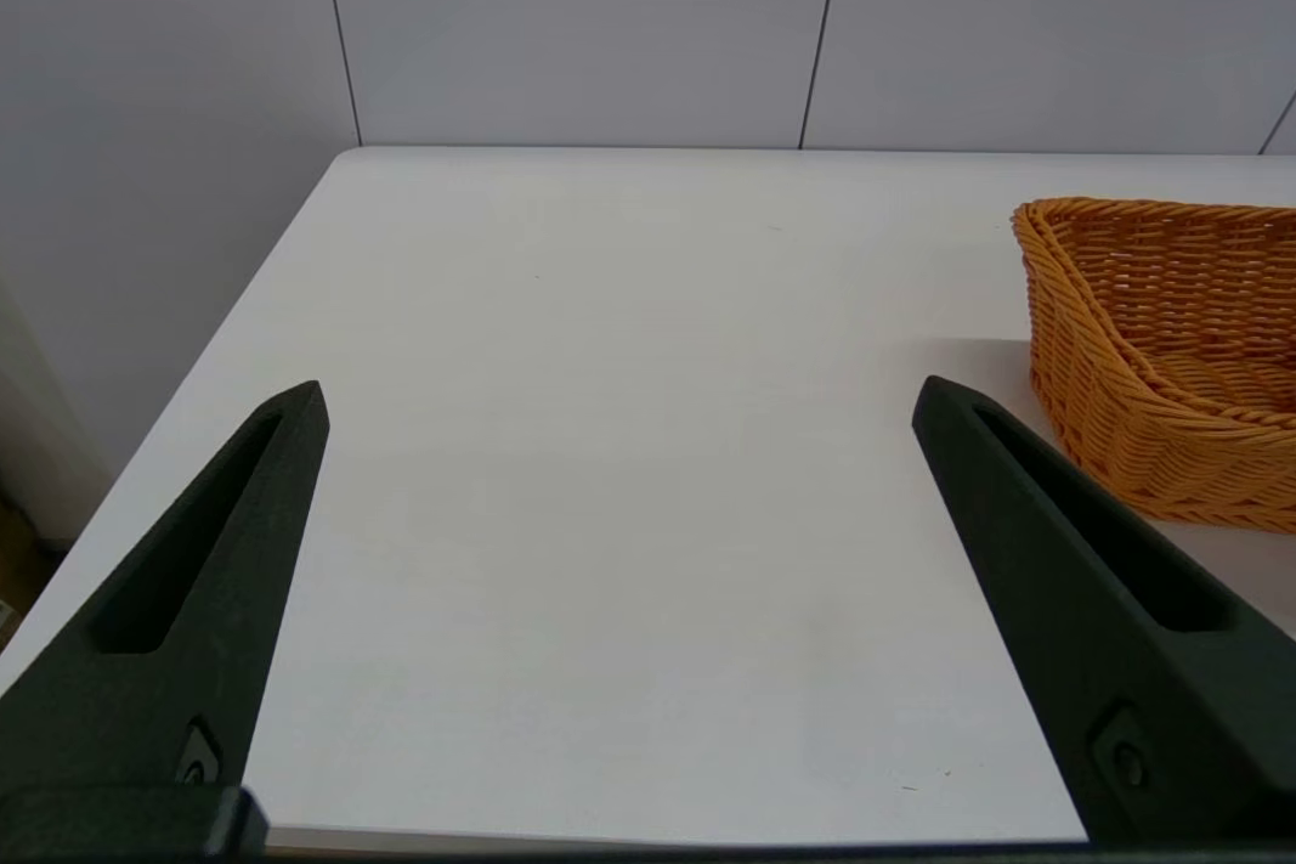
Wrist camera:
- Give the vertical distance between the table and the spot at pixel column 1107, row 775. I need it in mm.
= 201
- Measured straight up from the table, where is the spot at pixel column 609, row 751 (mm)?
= 0
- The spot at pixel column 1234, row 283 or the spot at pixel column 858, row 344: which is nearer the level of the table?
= spot at pixel column 858, row 344
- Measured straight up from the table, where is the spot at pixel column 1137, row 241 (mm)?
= 73
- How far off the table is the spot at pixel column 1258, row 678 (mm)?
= 218
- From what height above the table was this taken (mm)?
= 280
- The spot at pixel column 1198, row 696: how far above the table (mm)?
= 219
